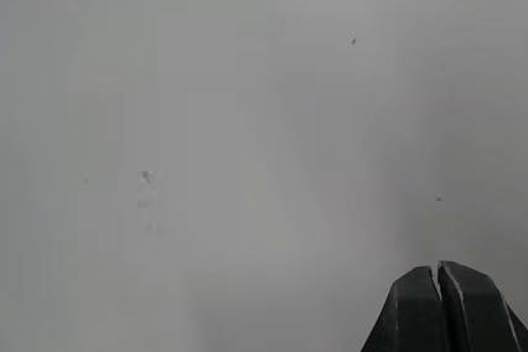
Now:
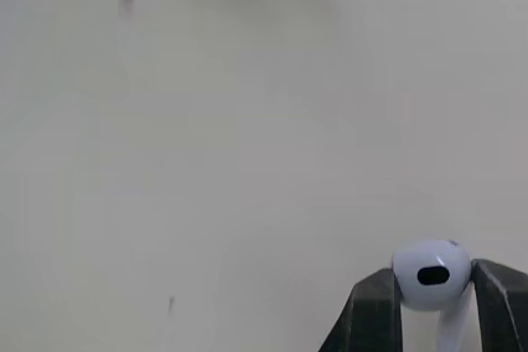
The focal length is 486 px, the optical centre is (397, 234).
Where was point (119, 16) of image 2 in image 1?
out of view
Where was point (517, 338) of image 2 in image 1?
on the gripper
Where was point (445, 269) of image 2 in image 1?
moved
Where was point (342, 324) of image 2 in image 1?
on the gripper
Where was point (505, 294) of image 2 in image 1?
on the gripper
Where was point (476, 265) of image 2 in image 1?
on the gripper
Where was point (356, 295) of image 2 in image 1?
on the gripper
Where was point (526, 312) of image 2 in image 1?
on the gripper
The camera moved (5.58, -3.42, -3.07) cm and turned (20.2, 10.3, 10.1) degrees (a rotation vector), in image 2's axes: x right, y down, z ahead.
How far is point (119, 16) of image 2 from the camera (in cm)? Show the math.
Same point in image 1: out of view, so can't triangulate
Depth by eye ≈ 16.3 cm
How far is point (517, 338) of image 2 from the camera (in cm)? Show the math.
Same point in image 1: it moves with the camera, so can't triangulate
Depth by eye ≈ 7.0 cm
